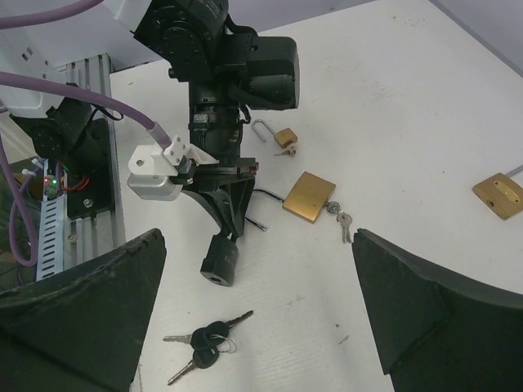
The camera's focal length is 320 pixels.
Question: If the image were spun a whole turn in its own plane, would the key near (344,218) lie to the right or left of the black padlock near (218,265)?
Answer: right

Question: Is it wrong to say that the black padlock near (218,265) sits right of the key near (344,218) from the camera's point of view?
Answer: yes

Question: If this image loads line by line from the bottom up, which of the key near (344,218) or the small padlock near (286,136) appears on screen first?
Answer: the key

